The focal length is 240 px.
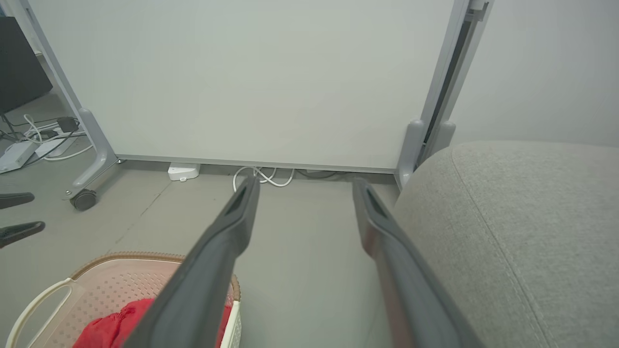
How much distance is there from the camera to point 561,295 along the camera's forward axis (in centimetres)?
15.8

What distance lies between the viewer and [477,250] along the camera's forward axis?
0.22 meters

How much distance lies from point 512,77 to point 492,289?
0.56 m

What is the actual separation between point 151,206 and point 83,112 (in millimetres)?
351

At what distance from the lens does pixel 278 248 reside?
0.60 meters

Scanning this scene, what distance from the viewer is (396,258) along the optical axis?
2.65 inches

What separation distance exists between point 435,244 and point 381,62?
43.1 centimetres

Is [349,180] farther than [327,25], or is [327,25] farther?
[349,180]

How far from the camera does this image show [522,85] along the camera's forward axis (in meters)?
0.54

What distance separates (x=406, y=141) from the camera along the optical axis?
654 mm

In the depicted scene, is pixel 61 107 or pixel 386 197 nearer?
pixel 386 197

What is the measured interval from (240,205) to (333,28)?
533 millimetres

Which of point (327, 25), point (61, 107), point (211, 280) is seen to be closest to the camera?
point (211, 280)

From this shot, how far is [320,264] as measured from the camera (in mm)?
564

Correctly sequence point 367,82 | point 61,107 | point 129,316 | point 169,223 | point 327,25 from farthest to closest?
point 61,107, point 169,223, point 367,82, point 327,25, point 129,316

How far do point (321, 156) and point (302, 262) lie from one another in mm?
307

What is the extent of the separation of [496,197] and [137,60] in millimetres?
782

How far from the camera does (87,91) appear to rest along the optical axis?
2.131ft

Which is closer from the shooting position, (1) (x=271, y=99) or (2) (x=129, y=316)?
(2) (x=129, y=316)

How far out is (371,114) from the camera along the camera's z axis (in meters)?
0.62

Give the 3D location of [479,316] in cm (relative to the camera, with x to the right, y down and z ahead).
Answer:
(14.3, 12.1, 18.9)

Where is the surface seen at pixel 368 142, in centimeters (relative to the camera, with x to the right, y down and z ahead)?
(17.2, -8.2, 67.2)

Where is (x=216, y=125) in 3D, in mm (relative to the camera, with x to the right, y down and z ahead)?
(-262, -133, 683)
